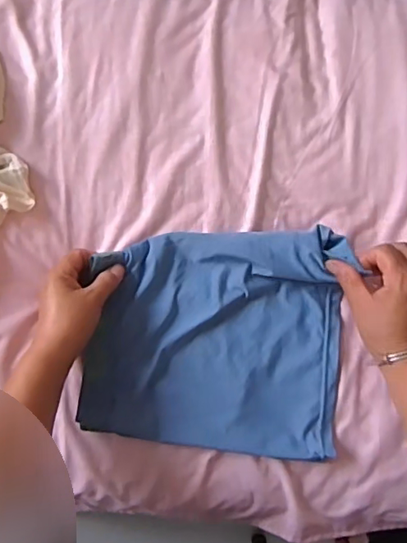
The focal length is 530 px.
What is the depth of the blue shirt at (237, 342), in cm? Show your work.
Endpoints: (87, 274), (366, 274)
Real size ≈ 28.1 cm
Apparent size = 366 − 87 = 279 px
Distance = focal length × real size / apparent size = 530 × 28.1 / 279 = 53.4 cm
